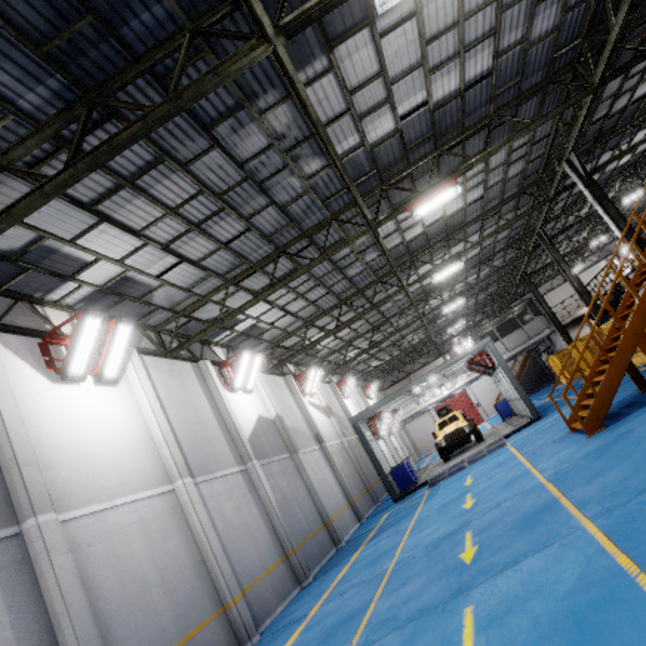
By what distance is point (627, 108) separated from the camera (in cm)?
1817

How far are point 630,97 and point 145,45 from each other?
1825cm

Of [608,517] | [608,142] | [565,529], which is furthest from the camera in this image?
[608,142]

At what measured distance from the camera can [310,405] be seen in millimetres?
25690

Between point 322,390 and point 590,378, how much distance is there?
18.2m

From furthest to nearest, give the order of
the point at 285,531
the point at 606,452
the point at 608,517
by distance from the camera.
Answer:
the point at 285,531
the point at 606,452
the point at 608,517

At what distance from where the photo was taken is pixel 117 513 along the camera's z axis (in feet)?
33.5

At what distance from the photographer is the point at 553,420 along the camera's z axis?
18.2 m

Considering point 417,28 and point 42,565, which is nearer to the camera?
point 42,565

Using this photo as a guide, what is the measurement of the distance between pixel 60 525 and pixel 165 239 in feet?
21.3

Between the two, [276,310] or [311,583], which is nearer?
[311,583]

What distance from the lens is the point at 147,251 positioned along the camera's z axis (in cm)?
1216

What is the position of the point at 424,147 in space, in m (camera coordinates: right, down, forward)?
(3.05, -5.18, 13.72)

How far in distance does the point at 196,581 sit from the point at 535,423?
52.2 ft

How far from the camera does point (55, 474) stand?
31.1 ft

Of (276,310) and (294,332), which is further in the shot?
(294,332)

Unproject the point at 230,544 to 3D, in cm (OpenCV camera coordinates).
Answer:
(-235, 581, 1283)

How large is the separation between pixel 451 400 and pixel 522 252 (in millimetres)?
23925

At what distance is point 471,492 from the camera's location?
44.0 feet

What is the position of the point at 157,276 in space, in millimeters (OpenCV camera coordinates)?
(-4316, -1247, 13265)

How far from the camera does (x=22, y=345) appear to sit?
418 inches

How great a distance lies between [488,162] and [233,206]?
31.5 ft

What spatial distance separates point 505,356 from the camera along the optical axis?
36.8 meters
